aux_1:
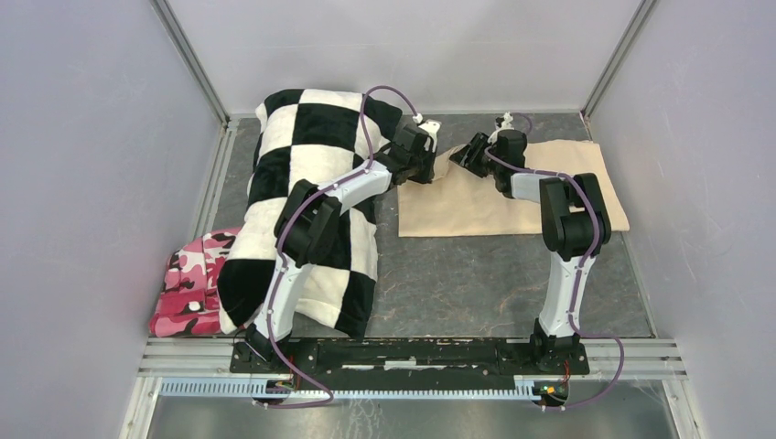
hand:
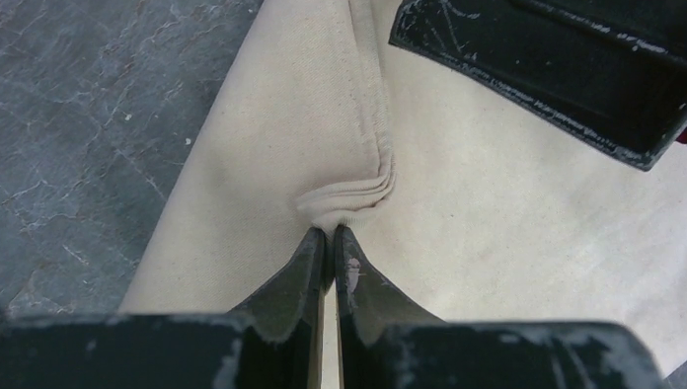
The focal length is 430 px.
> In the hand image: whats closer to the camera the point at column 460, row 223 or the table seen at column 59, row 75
table seen at column 59, row 75
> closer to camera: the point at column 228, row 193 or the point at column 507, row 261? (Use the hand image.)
point at column 228, row 193
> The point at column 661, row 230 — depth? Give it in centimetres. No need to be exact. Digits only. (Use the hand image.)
22
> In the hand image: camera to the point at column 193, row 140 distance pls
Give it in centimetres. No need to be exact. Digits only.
18
